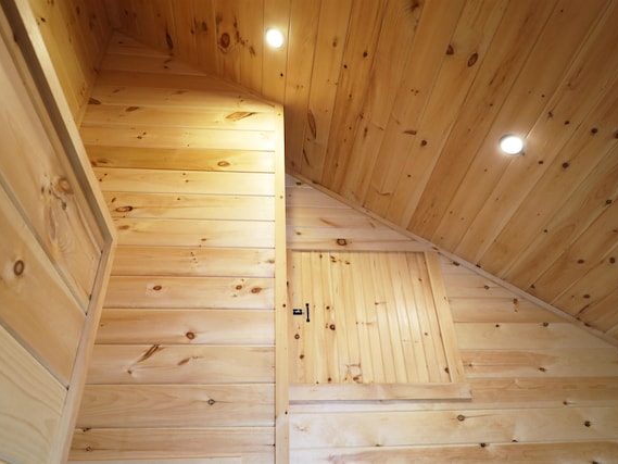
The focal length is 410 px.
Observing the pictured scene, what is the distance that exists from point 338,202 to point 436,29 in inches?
45.1

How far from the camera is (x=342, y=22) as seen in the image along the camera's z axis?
1.73 m

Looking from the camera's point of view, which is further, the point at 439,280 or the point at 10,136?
the point at 439,280

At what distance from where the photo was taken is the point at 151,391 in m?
1.34

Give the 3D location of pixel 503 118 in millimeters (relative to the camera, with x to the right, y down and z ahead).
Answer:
(785, -456, 1635)

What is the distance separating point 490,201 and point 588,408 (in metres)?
1.06

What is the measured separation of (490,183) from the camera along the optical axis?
74.2 inches

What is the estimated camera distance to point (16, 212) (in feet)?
1.92

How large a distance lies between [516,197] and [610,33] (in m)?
0.75

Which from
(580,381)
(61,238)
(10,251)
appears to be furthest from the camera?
(580,381)

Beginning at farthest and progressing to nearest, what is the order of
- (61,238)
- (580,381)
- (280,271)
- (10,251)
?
(580,381) → (280,271) → (61,238) → (10,251)

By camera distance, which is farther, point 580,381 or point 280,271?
point 580,381

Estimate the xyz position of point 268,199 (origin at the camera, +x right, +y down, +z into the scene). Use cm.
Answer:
(-18, -15, 182)

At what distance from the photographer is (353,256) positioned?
227 centimetres

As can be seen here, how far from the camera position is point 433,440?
1.75 metres

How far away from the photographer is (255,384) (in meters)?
1.38

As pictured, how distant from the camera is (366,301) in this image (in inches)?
83.1

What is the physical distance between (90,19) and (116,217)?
3.92 feet

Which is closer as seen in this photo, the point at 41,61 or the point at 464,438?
the point at 41,61

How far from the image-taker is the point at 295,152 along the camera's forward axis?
244 cm

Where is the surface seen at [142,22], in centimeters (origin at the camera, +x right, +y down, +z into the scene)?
(-93, -117, 227)

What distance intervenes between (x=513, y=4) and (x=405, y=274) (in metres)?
1.34

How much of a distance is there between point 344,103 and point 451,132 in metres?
0.54
